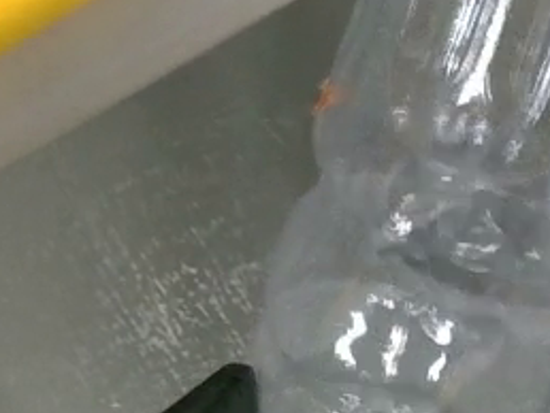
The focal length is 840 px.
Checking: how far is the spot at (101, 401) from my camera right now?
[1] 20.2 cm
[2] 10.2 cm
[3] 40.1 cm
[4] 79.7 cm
1
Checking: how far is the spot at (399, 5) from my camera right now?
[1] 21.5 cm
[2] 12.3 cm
2
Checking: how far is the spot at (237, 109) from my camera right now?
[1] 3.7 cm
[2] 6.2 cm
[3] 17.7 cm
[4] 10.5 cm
3
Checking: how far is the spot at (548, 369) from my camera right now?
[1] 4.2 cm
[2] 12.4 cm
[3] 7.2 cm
2
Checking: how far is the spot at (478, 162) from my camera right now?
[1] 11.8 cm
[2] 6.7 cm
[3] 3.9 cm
1
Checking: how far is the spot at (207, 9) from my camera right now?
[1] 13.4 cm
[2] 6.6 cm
2
